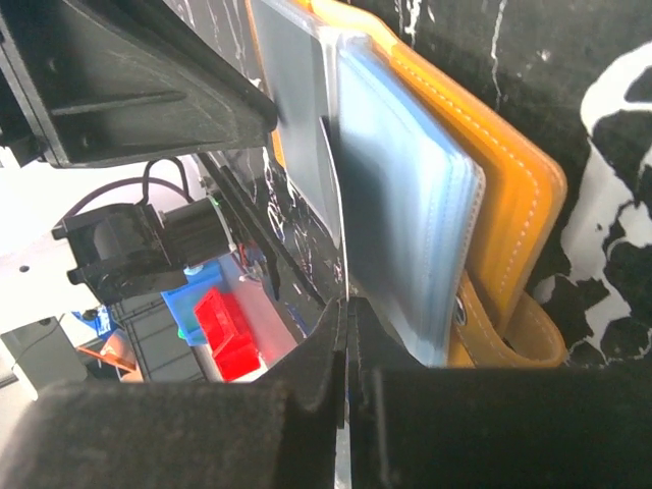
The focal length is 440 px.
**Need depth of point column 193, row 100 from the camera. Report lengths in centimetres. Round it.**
That's 18 centimetres.

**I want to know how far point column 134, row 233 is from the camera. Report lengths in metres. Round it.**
0.41 metres, roughly.

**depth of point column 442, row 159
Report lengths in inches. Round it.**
Maybe 3 inches.

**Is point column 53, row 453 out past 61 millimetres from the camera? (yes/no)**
No.

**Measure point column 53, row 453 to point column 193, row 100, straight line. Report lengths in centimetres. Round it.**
My estimate is 17 centimetres.

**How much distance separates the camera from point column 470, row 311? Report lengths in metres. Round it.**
It's roughly 0.10 metres from the lens.

